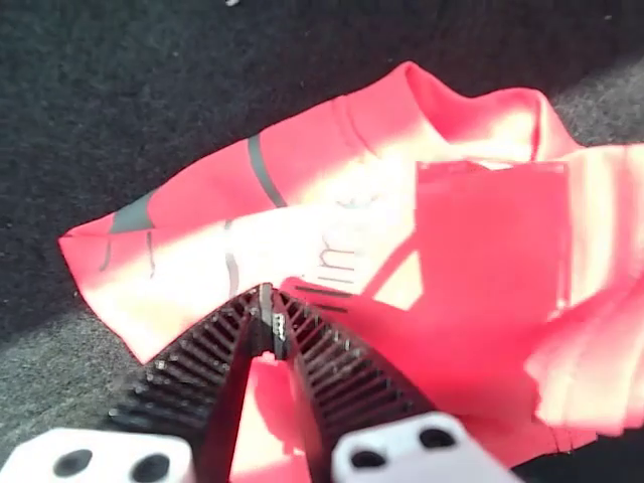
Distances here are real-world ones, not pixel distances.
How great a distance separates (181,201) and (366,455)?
0.101 metres

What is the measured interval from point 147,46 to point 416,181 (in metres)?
0.095

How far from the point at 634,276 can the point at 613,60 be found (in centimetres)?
6.5

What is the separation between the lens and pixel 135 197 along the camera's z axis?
158mm

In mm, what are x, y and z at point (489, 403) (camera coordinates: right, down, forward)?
(54, 51, 140)

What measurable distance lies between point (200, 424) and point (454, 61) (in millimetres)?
122

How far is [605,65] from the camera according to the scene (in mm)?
138

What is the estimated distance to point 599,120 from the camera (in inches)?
5.61

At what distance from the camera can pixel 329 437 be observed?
3.13 inches

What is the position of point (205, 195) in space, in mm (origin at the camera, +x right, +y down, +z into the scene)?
(-34, -13, 148)

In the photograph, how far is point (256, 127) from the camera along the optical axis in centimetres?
15.2

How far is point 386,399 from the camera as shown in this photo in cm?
8.9

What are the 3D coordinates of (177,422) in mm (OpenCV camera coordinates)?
(-24, 33, 81)

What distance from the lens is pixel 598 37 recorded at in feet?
0.446

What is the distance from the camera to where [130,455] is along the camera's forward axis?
0.231 feet

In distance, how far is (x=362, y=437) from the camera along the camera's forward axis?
0.076 m

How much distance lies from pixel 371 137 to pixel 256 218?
0.044m

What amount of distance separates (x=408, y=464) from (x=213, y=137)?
4.59 inches
